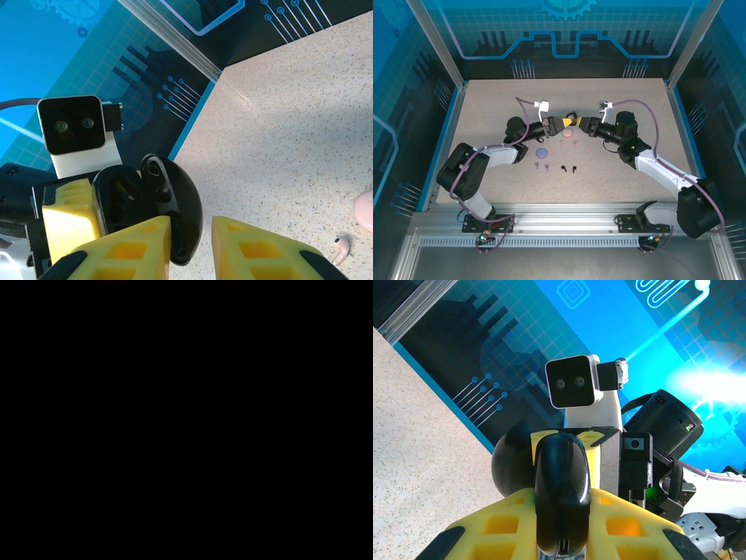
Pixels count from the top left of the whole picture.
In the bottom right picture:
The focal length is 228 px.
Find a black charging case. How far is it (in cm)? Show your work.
Position in the image: (561, 478)
Opposite edges: (534, 495), (590, 495)
Size in the image = 590 - 534 = 56 px
Physical size ≈ 1.8 cm
Distance from the camera = focal length × physical size / size in the image = 228 × 1.8 / 56 = 7.3 cm
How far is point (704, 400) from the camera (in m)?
0.673
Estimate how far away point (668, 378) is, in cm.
66.4
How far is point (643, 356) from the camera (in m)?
0.654
